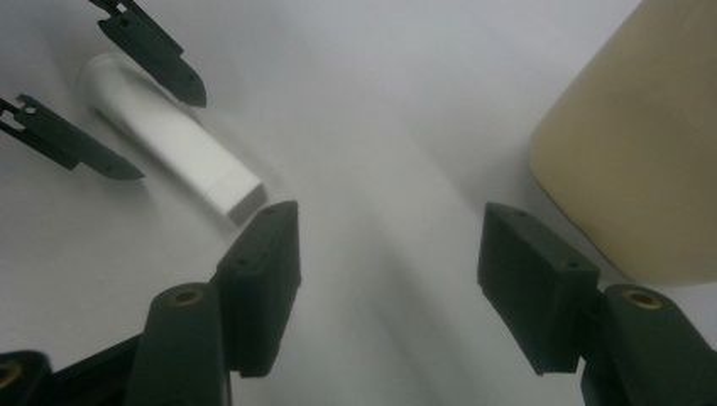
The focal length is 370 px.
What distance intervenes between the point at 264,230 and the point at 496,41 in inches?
7.07

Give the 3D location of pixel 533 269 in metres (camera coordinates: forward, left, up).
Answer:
(0.074, -0.036, -0.014)

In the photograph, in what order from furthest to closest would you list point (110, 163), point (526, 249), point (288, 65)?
point (288, 65) > point (110, 163) > point (526, 249)

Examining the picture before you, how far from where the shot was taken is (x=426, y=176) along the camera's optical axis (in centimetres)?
16.7

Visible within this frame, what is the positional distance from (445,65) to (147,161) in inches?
5.99

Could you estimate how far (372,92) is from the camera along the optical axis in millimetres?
183

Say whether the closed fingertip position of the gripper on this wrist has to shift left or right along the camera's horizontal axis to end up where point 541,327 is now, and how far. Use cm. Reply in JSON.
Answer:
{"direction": "right", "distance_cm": 2.7}

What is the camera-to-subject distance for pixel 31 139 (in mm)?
124

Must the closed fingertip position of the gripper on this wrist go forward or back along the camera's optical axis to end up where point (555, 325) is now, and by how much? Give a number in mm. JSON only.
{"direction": "back", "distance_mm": 44}

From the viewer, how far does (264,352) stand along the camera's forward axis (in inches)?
2.80

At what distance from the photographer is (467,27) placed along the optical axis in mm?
203

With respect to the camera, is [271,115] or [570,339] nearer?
[570,339]

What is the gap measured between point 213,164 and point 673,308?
0.452ft

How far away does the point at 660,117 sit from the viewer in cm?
10.1

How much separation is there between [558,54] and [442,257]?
13.6cm

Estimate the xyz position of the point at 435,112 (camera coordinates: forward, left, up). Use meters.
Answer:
(0.181, -0.038, 0.044)

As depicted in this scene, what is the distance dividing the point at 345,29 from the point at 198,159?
11.0cm

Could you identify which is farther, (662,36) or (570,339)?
(662,36)

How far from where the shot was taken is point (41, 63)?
0.586 ft

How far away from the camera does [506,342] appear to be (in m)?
0.141

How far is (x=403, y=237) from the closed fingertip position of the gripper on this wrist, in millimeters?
45

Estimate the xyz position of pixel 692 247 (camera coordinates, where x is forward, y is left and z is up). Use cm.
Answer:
(11.5, -10.5, -1.4)

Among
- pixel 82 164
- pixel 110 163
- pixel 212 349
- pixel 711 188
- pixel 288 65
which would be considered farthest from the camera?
pixel 288 65

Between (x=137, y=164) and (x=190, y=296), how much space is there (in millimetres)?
122

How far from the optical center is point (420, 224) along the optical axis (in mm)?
158

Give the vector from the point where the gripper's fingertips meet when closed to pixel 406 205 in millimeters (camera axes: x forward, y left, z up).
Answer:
(49, -12, 5)

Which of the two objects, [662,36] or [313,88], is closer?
[662,36]
